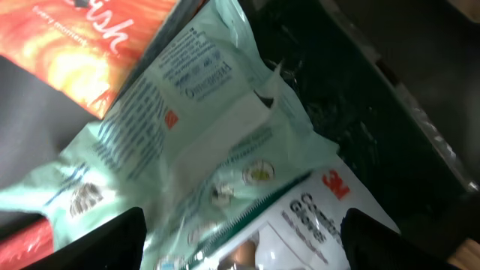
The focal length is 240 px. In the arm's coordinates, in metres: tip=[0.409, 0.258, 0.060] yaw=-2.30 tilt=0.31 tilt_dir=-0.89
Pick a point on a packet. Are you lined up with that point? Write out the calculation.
Packet: at (289, 240)
Going straight down, the gripper lands at: (237, 192)
Offset right in the picture ≈ 0.026 m
Offset up in the picture ≈ -0.023 m
Picture right, in the arm's axes = (cos(yaw), sin(yaw)) = (cos(-2.30), sin(-2.30)) = (-0.666, -0.746)
Picture up, in the arm's axes = (-sin(yaw), cos(yaw)) = (0.746, -0.666)
Move = offset right × picture right + offset up × picture up = 0.026 × (-0.666, -0.746) + (-0.023) × (0.746, -0.666) = (-0.034, -0.004) m
Target = tip + move = (0.409, 0.258) + (-0.034, -0.004) = (0.375, 0.254) m
Length of the move = √((-0.034)² + (-0.004)²) = 0.034 m
Lined up (within 0.02 m)? 0.034 ≥ 0.02, so no
